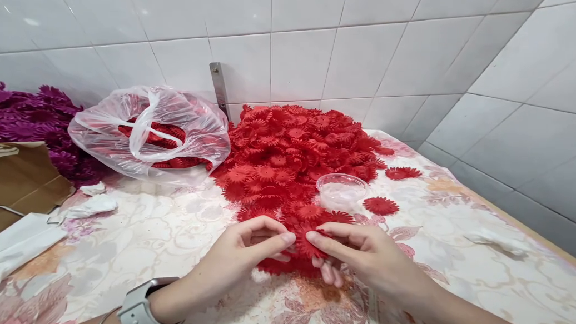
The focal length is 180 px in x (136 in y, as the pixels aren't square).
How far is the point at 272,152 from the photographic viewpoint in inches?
14.75

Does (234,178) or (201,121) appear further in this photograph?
(201,121)

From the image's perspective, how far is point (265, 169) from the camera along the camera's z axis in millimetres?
313

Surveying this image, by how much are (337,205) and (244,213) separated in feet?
0.482

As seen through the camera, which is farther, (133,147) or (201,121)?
(201,121)

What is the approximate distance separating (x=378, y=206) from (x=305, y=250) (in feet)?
0.618

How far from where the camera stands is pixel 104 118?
0.890 ft

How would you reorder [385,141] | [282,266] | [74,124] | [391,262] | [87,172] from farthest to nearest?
[385,141] → [87,172] → [74,124] → [282,266] → [391,262]

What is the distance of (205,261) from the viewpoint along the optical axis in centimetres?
14.8

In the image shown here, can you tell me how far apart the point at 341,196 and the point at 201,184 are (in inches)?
10.46

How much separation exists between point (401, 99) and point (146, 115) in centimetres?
66.6

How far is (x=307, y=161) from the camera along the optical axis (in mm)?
353

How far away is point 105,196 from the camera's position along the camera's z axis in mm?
287

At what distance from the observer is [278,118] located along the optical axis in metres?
0.358

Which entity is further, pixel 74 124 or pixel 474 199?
pixel 474 199

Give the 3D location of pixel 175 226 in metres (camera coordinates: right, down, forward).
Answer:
(-0.181, 0.140, 0.253)

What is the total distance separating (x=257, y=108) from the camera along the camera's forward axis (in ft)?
1.143

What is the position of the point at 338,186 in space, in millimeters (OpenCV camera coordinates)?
(82, 55, 319)

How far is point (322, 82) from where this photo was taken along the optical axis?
52.4 cm

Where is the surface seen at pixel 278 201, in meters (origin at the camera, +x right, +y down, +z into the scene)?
(-0.017, 0.092, 0.307)

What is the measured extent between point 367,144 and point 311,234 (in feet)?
0.948

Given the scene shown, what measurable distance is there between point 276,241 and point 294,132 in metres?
0.272

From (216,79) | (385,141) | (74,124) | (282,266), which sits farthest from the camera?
(385,141)
